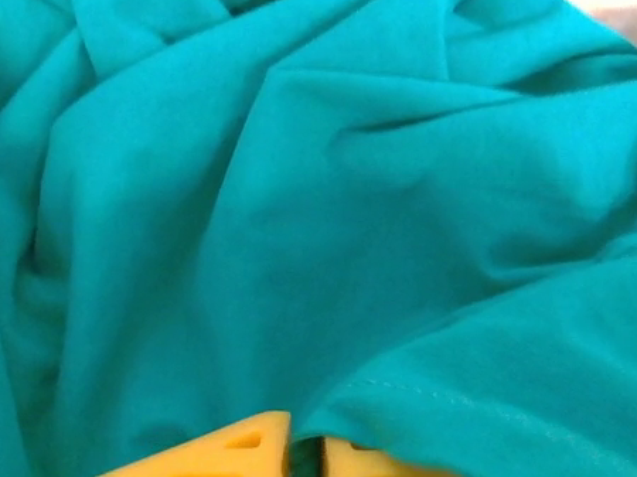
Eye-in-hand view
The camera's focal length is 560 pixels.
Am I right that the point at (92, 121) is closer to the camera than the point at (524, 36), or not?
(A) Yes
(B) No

A

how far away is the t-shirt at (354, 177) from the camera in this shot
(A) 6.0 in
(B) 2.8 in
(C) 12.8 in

A

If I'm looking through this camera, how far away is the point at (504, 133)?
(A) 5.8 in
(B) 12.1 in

A

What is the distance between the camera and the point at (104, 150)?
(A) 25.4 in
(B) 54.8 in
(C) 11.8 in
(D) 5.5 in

D

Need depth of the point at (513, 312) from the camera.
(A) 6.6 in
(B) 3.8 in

B

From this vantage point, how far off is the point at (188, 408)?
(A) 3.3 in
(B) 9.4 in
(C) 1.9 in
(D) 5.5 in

D

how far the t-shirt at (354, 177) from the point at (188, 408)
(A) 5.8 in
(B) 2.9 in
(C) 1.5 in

B

